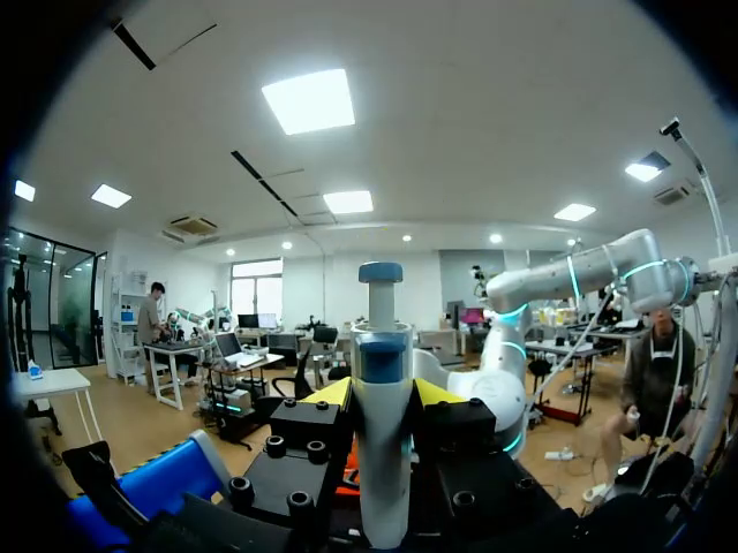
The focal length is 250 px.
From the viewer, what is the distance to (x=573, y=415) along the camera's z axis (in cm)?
154.5

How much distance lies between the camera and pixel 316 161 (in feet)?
7.105

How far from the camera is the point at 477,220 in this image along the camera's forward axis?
389.0 cm

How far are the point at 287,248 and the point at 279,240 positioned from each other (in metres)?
0.471

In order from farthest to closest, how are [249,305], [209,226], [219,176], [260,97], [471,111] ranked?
[249,305] > [209,226] > [219,176] > [471,111] > [260,97]

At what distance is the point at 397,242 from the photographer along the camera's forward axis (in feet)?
16.138

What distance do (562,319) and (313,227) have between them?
4910mm

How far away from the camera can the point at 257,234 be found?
384.6cm

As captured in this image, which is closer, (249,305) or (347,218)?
(347,218)

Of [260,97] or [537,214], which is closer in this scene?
[260,97]

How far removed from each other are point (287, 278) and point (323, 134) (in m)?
4.064

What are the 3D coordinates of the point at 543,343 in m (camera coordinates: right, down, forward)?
(1.785, 0.609, 2.213)

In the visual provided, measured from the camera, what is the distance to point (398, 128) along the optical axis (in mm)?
1770

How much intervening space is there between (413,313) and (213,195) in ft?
14.456

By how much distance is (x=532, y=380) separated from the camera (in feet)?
9.820

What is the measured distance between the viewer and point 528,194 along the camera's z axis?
277.5 cm

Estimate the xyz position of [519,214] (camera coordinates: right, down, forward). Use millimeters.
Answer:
(2343, -1248, 3542)
